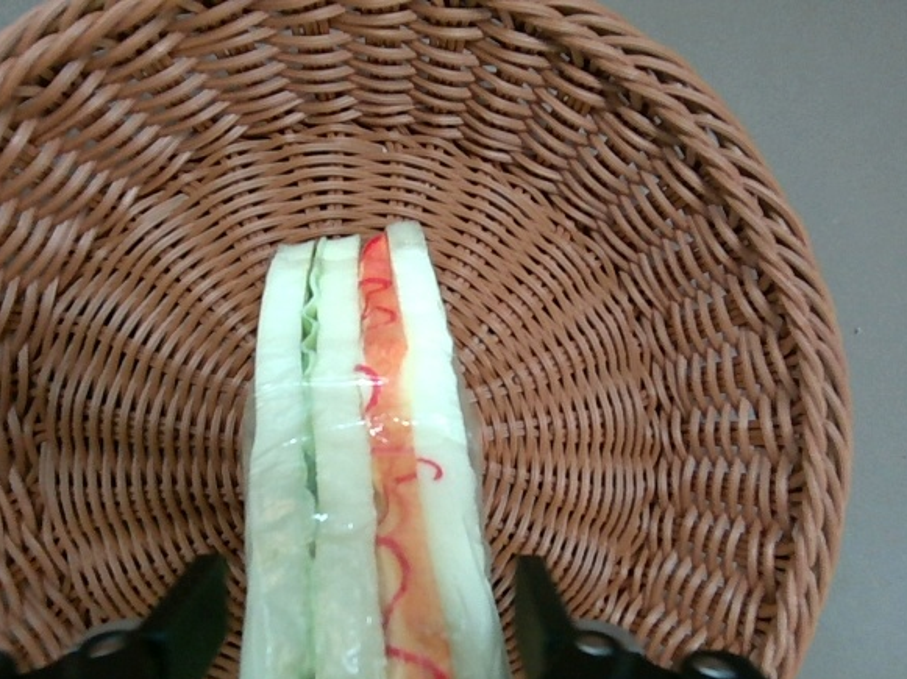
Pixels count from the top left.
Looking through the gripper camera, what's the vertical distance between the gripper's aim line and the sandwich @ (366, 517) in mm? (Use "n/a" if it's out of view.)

up 28

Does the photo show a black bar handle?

no

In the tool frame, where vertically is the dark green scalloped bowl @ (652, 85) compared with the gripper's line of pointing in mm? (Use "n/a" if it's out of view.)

n/a

